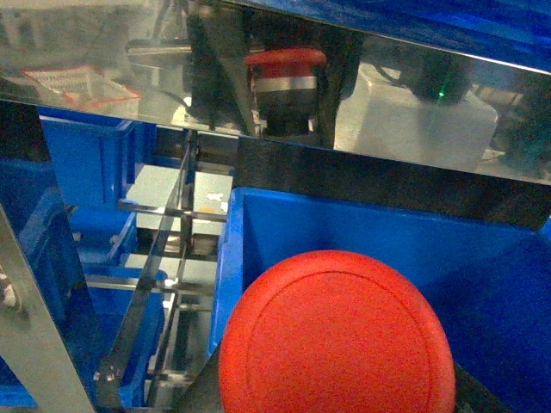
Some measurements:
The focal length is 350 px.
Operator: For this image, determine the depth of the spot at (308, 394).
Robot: 61 mm
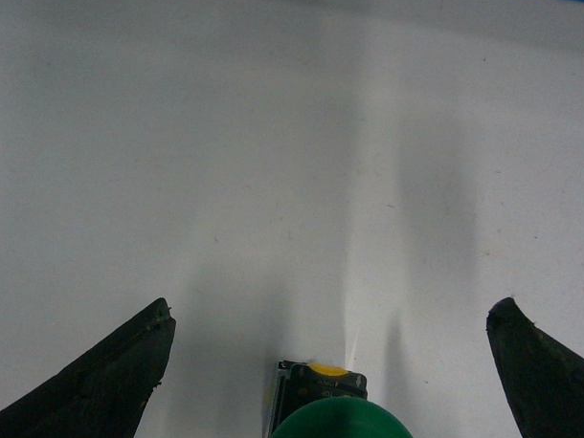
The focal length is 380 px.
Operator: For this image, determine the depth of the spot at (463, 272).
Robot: 174 mm
